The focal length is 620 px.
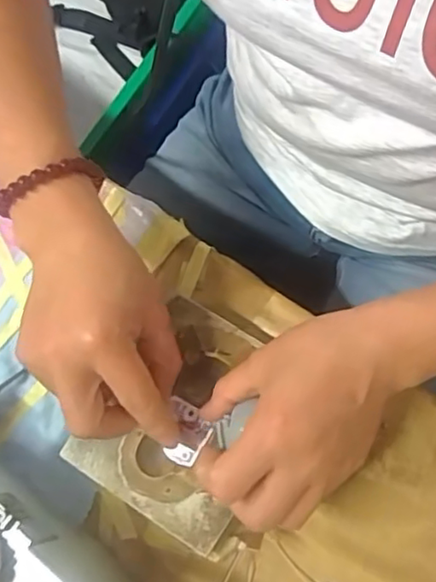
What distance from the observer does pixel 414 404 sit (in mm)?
357

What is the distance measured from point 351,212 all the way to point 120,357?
7.34 inches

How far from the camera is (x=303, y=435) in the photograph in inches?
10.94

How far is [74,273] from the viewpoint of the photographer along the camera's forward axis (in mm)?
314

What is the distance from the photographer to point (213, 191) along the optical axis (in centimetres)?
53.8

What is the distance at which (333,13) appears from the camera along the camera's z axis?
0.217 metres

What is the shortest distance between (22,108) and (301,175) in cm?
18.0

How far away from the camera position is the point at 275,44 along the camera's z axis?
9.82 inches

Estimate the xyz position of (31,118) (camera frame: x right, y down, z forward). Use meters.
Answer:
(-0.093, -0.088, 0.329)

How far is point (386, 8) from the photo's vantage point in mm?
205

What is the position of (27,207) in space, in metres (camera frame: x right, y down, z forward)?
(-0.096, -0.043, 0.333)

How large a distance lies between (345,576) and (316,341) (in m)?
0.147

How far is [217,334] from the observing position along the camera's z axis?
367mm

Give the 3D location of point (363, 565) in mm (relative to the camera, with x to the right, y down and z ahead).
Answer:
(84, 156, 340)

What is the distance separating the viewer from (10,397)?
401mm

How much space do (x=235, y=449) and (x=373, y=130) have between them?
0.170 meters
